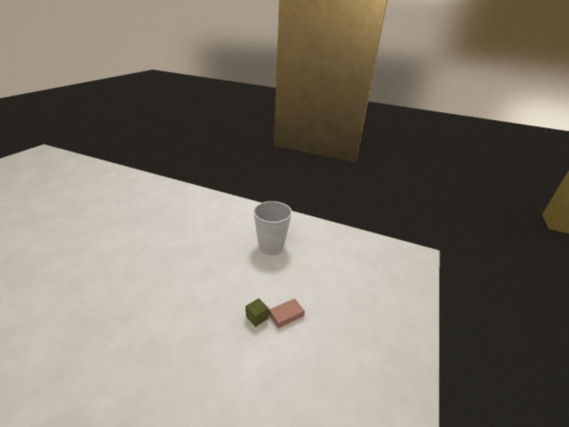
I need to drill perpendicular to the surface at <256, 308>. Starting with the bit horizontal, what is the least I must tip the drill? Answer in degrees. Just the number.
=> 89
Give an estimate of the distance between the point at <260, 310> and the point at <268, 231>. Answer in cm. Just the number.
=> 18.8
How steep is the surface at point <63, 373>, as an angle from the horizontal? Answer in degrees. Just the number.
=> 0
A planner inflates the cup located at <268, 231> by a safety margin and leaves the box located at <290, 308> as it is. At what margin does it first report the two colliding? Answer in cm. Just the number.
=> 14.9
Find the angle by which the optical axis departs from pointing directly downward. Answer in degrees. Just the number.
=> 57
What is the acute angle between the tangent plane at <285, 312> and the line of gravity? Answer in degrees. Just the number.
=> 90
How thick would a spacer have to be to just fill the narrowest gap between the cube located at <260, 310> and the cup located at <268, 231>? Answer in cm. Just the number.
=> 15.6
